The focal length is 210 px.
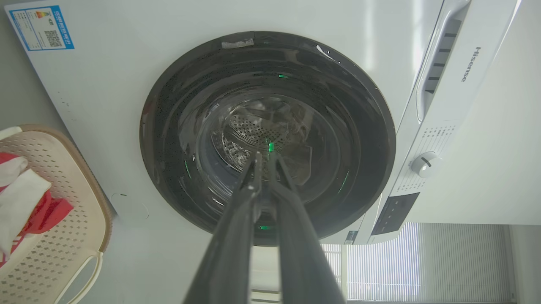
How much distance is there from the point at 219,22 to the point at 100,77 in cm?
26.7

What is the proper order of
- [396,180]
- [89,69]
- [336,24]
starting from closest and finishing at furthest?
[336,24] → [89,69] → [396,180]

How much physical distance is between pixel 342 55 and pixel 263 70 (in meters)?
0.118

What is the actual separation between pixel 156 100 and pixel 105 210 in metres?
0.264

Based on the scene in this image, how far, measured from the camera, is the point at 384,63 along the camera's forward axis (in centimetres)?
32.8

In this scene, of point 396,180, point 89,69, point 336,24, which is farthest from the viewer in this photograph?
point 396,180

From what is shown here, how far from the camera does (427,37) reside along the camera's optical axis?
30.5 cm

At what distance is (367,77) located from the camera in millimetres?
308

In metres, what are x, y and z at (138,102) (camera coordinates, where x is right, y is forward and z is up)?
(-0.261, 0.407, 0.086)

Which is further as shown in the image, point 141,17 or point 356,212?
point 356,212

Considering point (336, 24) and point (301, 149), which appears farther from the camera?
point (301, 149)

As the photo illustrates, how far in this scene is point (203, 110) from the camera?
1.272 ft

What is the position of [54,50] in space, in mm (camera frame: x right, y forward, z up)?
(-410, 369, 183)

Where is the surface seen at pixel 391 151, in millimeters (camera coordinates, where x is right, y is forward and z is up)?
(225, 378, -10)

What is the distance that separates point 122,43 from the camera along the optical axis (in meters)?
0.350

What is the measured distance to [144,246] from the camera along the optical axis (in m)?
0.718

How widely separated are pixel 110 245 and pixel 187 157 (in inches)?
15.84

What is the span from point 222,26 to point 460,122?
0.474m

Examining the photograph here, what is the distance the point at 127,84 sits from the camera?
39.0 cm

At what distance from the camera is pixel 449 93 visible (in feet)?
1.162

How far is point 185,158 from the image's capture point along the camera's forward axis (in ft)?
1.467

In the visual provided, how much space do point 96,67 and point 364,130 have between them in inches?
20.01

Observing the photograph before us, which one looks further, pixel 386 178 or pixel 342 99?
pixel 386 178
